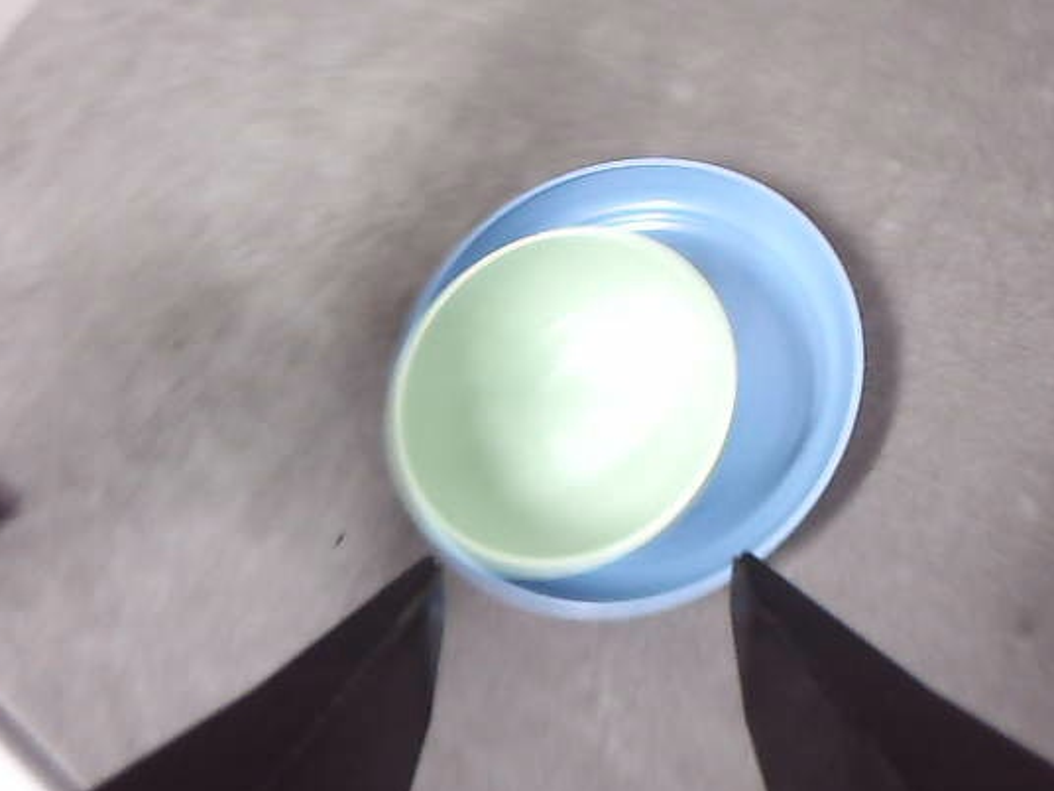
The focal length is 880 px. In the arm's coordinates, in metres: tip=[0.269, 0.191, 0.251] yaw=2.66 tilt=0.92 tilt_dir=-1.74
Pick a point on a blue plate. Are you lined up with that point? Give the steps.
Blue plate: at (783, 286)
Spot straight below the gripper: (820, 742)
Gap right in the image ~ 0.008 m, ignoring height (the point only appears left of the landing spot because of the viewpoint)
Gap up in the image ~ 0.176 m
Image right, in the arm's axes = (cos(yaw), sin(yaw)) = (cos(2.66), sin(2.66)) = (-0.886, 0.463)
Image up, in the arm's axes = (-sin(yaw), cos(yaw)) = (-0.463, -0.886)
Move = gap right * image right + gap up * image up = 0.008 * (-0.886, 0.463) + 0.176 * (-0.463, -0.886) = (-0.089, -0.152) m
Goal = tip + move = (0.269, 0.191) + (-0.089, -0.152) = (0.180, 0.039) m
Length of the move = sqrt((-0.089)**2 + (-0.152)**2) = 0.176 m
Lined up (within 0.02 m)? 0.176 >= 0.02, so no
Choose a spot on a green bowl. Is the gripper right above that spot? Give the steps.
Green bowl: at (563, 384)
Spot straight below the gripper: (820, 742)
Gap right in the image ~ -0.088 m
Gap up in the image ~ 0.143 m
Image right, in the arm's axes = (cos(yaw), sin(yaw)) = (cos(2.66), sin(2.66)) = (-0.886, 0.463)
Image up, in the arm's axes = (-sin(yaw), cos(yaw)) = (-0.463, -0.886)
Move = gap right * image right + gap up * image up = -0.088 * (-0.886, 0.463) + 0.143 * (-0.463, -0.886) = (0.012, -0.167) m
Goal = tip + move = (0.269, 0.191) + (0.012, -0.167) = (0.281, 0.024) m
Length of the move = sqrt(0.012**2 + (-0.167)**2) = 0.167 m
Lined up (within 0.02 m)? 0.167 >= 0.02, so no
